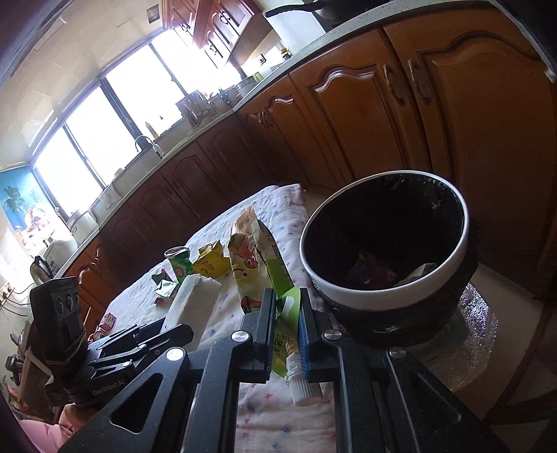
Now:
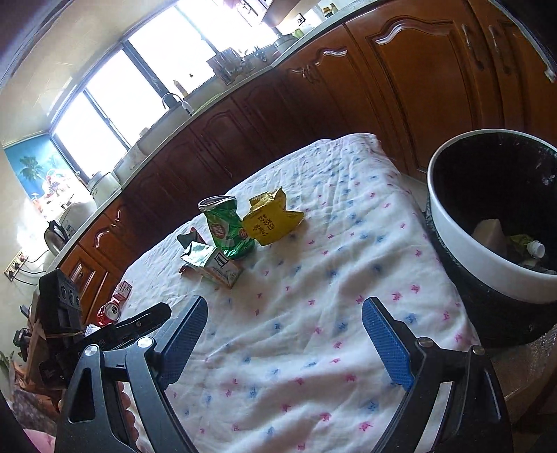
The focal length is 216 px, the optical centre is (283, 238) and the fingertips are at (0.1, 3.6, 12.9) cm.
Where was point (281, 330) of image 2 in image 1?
[215, 333]
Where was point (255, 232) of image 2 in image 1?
[202, 273]
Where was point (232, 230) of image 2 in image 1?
[188, 271]
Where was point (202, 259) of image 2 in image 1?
[169, 291]
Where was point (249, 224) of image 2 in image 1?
[197, 267]
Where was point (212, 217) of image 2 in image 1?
[174, 262]
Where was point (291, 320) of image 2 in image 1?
[221, 327]
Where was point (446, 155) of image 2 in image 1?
[333, 205]
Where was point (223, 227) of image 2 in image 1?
[182, 269]
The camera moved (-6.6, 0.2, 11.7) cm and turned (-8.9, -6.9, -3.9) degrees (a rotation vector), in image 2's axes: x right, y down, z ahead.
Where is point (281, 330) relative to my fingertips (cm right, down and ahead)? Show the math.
Same point in image 1: (215, 333)
Lens distortion: too large to triangulate
Depth by eye ≈ 17.5 cm
Right of the camera ≈ -0.2 cm
Down from the camera ≈ 8.0 cm
From the fingertips = (right, down, depth) - fingertips = (-0.2, 8.0, 17.5) - (0.1, 3.6, 12.9) = (-0.3, 4.4, 4.6) cm
If I closed now, would that point be between the fingertips? no
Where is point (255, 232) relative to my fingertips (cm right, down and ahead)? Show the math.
Same point in image 1: (202, 273)
Lens distortion: too large to triangulate
Depth by eye ≈ 25.3 cm
Right of the camera = (x - centre x) · depth / focal length = (255 - 283) · 25.3 / 216 = -3.3 cm
Down from the camera = (y - centre y) · depth / focal length = (232 - 238) · 25.3 / 216 = -0.7 cm
From the fingertips = (right, down, depth) - fingertips = (-3.3, -0.7, 25.3) - (0.1, 3.6, 12.9) = (-3.4, -4.3, 12.4) cm
If I closed now, would that point be between the fingertips? no
